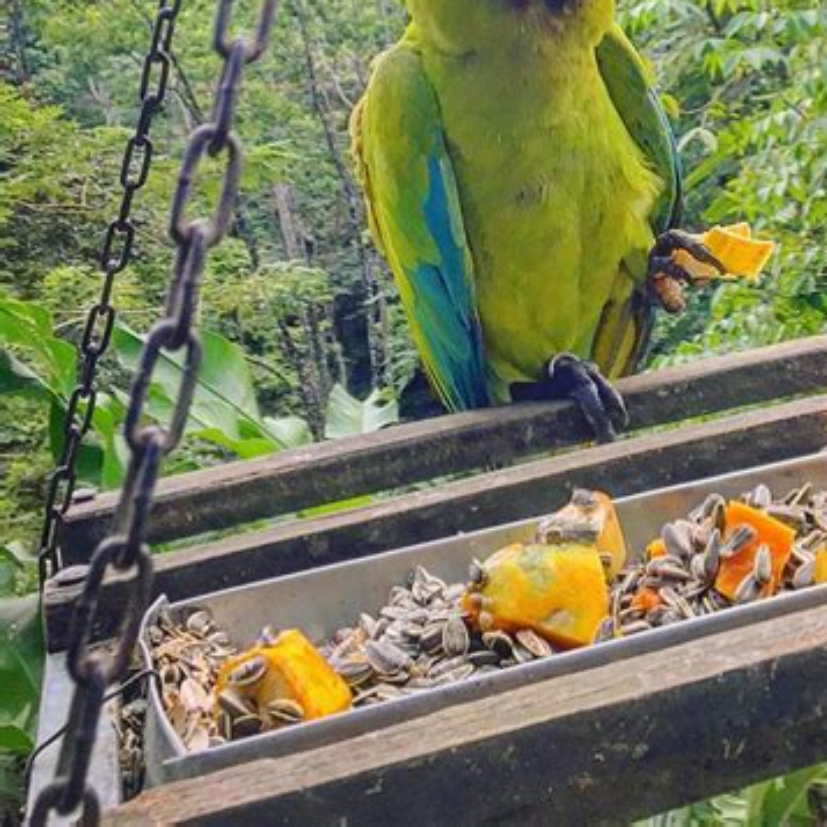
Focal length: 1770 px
real length of the yellow fruit chunk at pixel (543, 591)	7.5 cm
